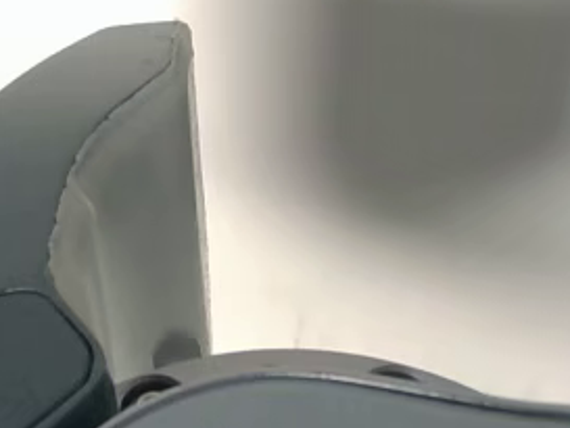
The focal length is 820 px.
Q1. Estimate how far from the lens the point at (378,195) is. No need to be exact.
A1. 27 cm.

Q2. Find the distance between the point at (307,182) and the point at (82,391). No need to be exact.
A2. 20 cm.

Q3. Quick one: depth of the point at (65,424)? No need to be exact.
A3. 7 cm.

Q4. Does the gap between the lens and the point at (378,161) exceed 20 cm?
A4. Yes.

